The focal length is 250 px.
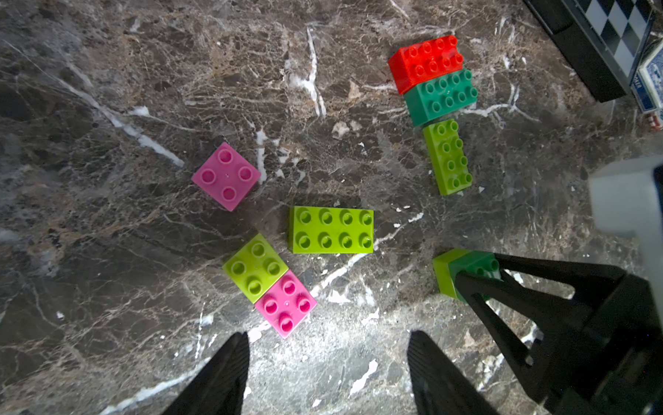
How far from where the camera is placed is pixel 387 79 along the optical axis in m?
0.23

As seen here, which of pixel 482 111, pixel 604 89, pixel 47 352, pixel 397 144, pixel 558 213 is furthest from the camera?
pixel 604 89

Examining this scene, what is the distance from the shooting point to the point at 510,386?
0.26 meters

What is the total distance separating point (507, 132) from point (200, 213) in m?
0.32

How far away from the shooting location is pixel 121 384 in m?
0.15

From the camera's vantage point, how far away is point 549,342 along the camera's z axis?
143 mm

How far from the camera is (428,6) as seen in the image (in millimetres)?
252

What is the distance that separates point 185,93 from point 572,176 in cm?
42.9

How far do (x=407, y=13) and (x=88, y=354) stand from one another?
1.170 feet

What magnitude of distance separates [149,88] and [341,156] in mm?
145

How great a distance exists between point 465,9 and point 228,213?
0.32m

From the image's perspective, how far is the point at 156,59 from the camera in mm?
166

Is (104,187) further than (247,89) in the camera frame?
No

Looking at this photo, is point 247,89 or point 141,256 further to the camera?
point 247,89

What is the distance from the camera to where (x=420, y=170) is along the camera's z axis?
0.24 metres

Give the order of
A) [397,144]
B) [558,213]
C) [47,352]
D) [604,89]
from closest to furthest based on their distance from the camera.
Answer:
[47,352] → [397,144] → [558,213] → [604,89]

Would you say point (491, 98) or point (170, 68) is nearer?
point (170, 68)

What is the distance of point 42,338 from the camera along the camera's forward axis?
14.0 centimetres

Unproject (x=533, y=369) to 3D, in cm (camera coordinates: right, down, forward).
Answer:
(12.2, 9.2, 15.6)

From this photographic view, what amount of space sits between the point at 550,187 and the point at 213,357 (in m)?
0.38

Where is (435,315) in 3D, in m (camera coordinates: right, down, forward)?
(0.096, 0.094, 0.236)

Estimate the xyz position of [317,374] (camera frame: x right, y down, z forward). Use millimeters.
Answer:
(-12, 121, 195)

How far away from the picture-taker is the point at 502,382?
260mm
